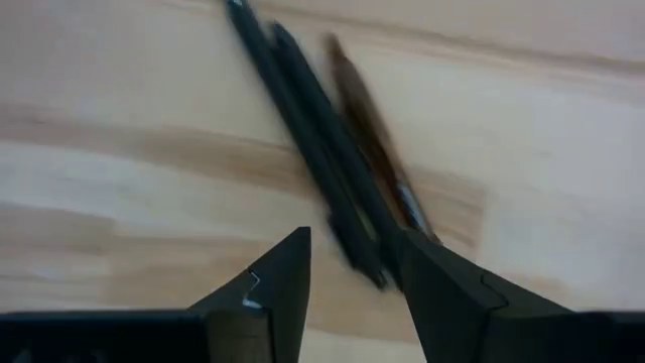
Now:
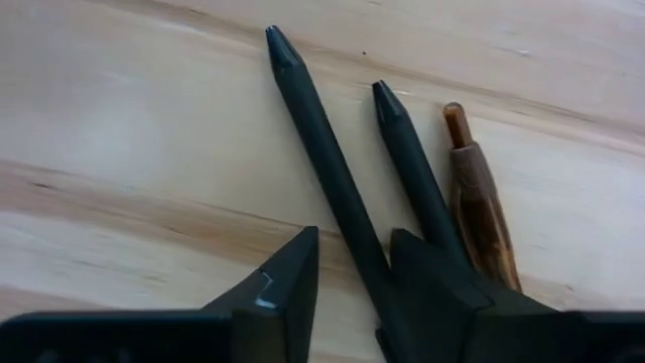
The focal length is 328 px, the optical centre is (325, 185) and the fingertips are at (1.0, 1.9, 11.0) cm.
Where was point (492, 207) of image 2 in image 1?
[369, 110]
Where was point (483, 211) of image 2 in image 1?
[363, 113]
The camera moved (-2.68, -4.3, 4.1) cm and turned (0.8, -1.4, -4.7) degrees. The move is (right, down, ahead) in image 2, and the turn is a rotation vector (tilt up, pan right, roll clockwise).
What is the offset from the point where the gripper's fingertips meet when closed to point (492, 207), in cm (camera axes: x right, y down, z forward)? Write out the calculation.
Same point in image 1: (369, 110)
Lens distortion: small
Without the rotation = (369, 110) rotated by (-0.8, 1.4, 4.7) degrees = (383, 119)
Parallax in x = 383 - 492 = -109 px
Pixels from centre = 383 - 325 = 58 px
Depth = (focal length * move right - pixels from centre * move ahead) / parallax = (328 * (-2.68) - 58 * 4.1) / (-109) = (-879.04 - 237.8) / (-109) = -1116.84 / (-109) = 10.2 cm
Right of the camera = (x - centre x) * depth / focal length = (492 - 325) * 10.2 / 328 = 5.2 cm
Down from the camera = (y - centre y) * depth / focal length = (207 - 185) * 10.2 / 328 = 0.7 cm
From the fingertips = (right, down, depth) - fingertips = (5.2, 0.7, 10.2) - (1.0, 1.9, 11.0) = (4.2, -1.2, -0.8) cm
Between the fingers? maybe
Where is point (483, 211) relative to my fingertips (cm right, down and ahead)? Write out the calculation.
Same point in image 1: (363, 113)
Lens distortion: small
Without the rotation = (363, 113) rotated by (-0.8, 1.4, 4.7) degrees = (377, 121)
Parallax in x = 377 - 483 = -106 px
Pixels from centre = 377 - 325 = 52 px
Depth = (focal length * move right - pixels from centre * move ahead) / parallax = (328 * (-2.68) - 52 * 4.1) / (-106) = (-879.04 - 213.2) / (-106) = -1092.24 / (-106) = 10.3 cm
Right of the camera = (x - centre x) * depth / focal length = (483 - 325) * 10.3 / 328 = 5.0 cm
Down from the camera = (y - centre y) * depth / focal length = (211 - 185) * 10.3 / 328 = 0.8 cm
From the fingertips = (right, down, depth) - fingertips = (5.0, 0.8, 10.3) - (1.0, 1.9, 11.0) = (4.0, -1.1, -0.7) cm
Between the fingers? maybe
